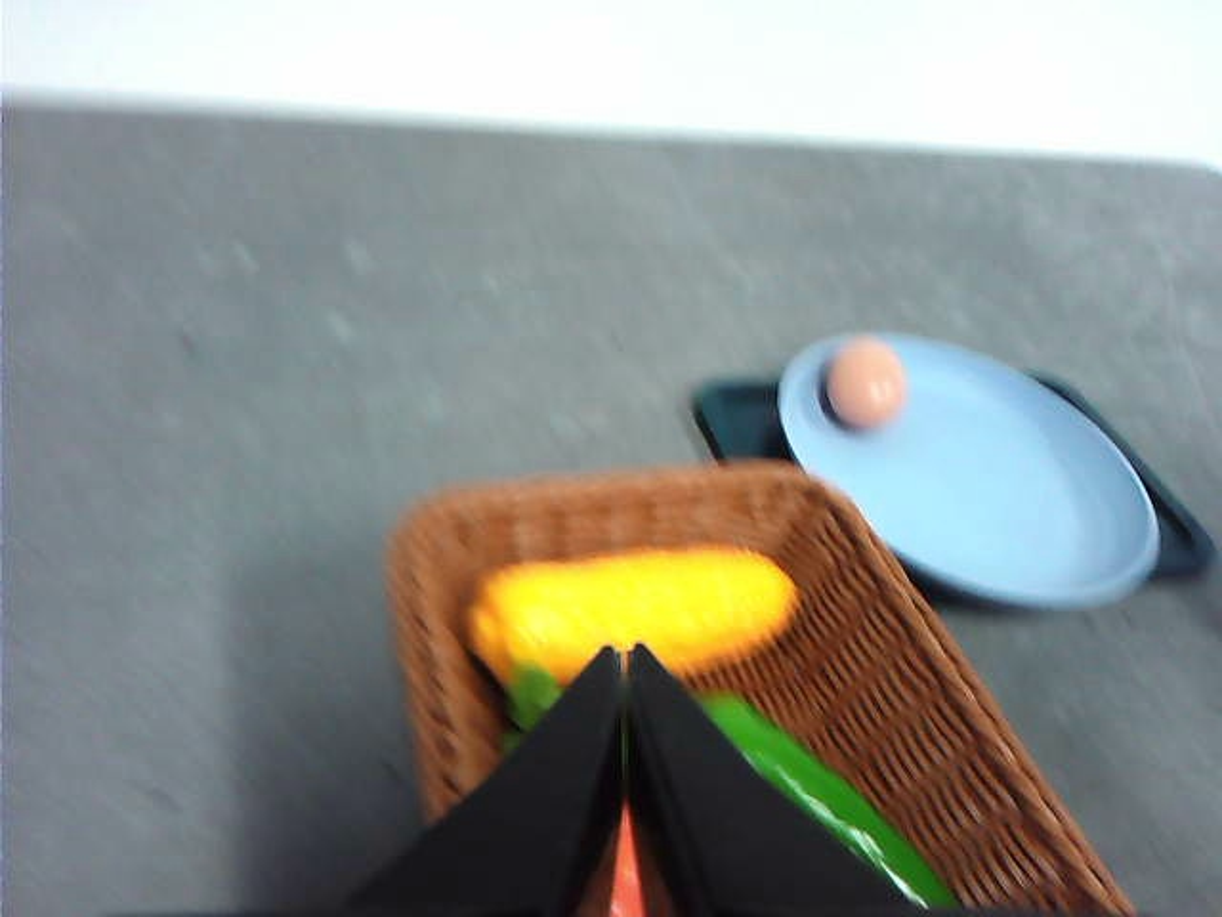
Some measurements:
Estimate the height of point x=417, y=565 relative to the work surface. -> Around 2.7 inches.
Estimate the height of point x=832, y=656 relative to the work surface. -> Around 1.1 inches.
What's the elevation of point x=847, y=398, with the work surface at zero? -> Around 1.1 inches.
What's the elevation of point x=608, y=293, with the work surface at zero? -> Around 0.0 inches.
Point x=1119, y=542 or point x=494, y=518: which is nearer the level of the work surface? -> Point x=1119, y=542.
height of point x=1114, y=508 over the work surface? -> Around 0.8 inches.
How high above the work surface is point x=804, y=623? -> Around 0.9 inches.
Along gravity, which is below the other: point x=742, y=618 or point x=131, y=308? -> Point x=131, y=308.
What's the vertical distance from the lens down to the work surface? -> Around 12.2 inches.
